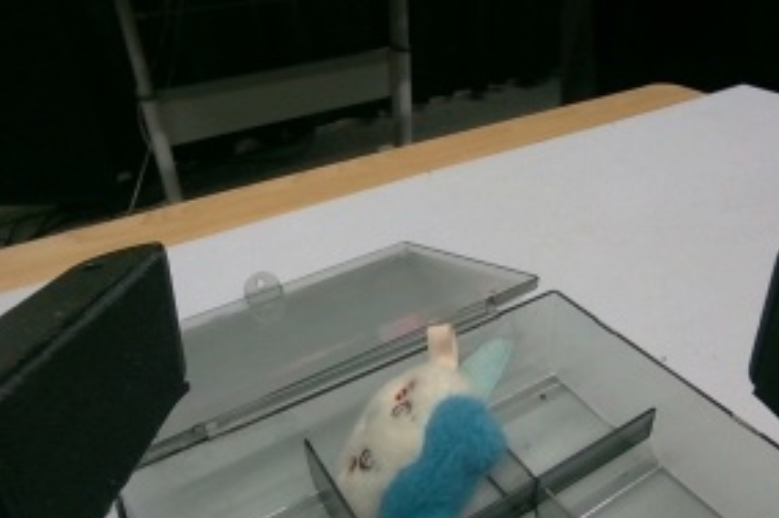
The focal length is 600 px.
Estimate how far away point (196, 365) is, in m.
0.290
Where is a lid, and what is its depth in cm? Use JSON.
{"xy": [283, 341], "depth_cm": 30.5}
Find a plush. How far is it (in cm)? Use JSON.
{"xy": [423, 450], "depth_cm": 19.6}
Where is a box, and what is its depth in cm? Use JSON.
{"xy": [643, 505], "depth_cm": 22.1}
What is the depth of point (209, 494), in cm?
21.6
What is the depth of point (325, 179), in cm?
51.1
